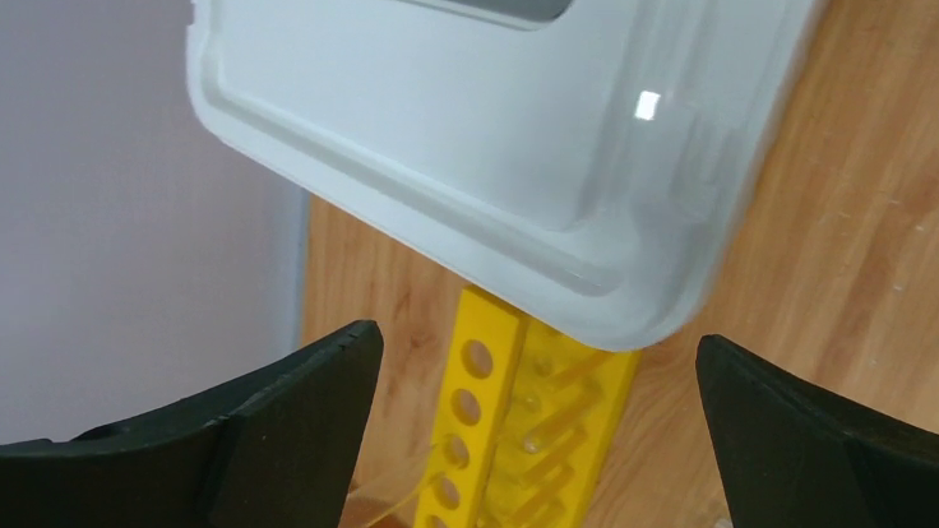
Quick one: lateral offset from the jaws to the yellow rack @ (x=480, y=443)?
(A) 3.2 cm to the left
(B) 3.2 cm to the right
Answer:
(A) 3.2 cm to the left
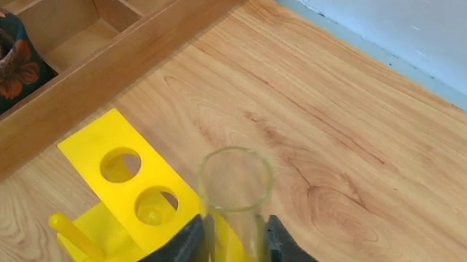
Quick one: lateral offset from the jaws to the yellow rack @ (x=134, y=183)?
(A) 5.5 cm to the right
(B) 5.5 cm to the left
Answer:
(B) 5.5 cm to the left
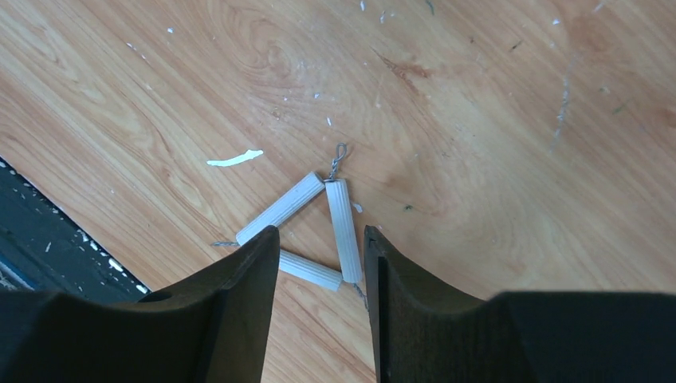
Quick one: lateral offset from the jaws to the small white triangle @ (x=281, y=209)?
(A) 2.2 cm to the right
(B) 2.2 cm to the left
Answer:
(B) 2.2 cm to the left
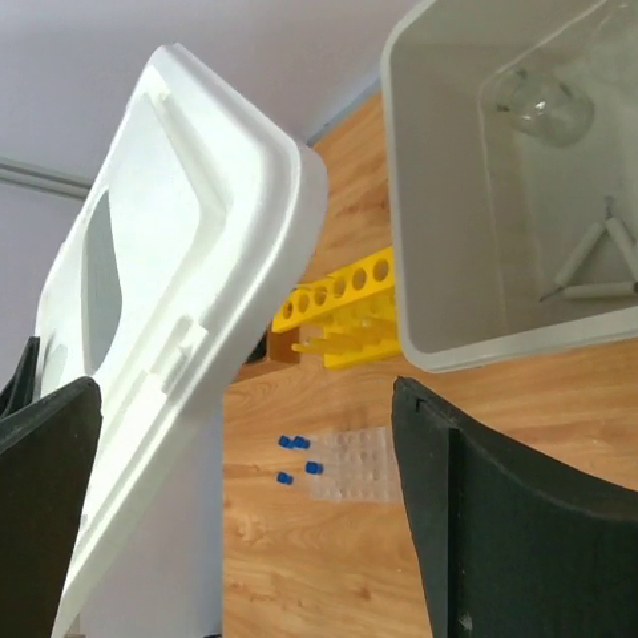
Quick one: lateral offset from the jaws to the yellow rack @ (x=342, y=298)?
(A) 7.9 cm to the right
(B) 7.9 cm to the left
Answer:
(A) 7.9 cm to the right
